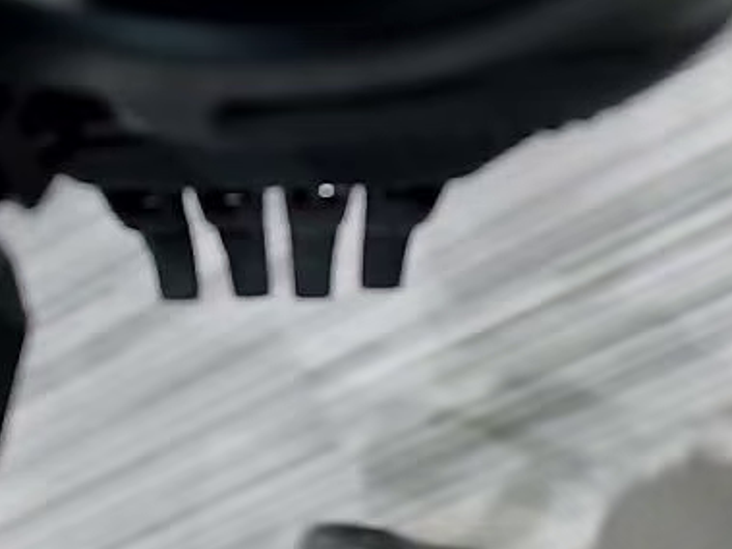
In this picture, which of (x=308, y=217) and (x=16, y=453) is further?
(x=16, y=453)

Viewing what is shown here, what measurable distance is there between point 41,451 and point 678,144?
2.496 feet

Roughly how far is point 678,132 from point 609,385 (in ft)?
0.854

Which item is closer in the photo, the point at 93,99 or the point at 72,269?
the point at 93,99

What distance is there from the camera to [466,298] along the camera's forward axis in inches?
24.39

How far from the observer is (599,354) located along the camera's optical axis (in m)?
0.606

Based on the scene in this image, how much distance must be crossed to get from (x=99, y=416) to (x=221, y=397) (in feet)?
0.490

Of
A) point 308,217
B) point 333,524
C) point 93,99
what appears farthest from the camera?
point 333,524

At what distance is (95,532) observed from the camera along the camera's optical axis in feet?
1.997

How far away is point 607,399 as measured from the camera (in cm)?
59.8

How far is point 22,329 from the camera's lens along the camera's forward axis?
0.231ft

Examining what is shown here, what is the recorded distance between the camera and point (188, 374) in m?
0.623

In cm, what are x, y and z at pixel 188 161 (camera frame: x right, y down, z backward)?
(-2.3, -1.5, -7.4)

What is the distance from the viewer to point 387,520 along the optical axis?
0.586 metres

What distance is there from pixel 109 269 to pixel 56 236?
8.1 centimetres

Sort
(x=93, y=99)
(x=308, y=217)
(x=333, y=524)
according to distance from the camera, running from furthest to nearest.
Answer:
(x=333, y=524) → (x=308, y=217) → (x=93, y=99)

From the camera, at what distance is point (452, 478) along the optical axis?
1.935ft

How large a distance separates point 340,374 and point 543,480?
8.81 inches

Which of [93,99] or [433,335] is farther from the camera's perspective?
[433,335]

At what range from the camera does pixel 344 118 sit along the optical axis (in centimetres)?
6.5

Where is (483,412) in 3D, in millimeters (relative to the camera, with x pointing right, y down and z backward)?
(117, 141, -600)

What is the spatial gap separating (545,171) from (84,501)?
0.619 meters

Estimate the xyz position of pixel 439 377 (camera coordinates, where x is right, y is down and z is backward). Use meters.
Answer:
(0.074, 0.107, -0.608)
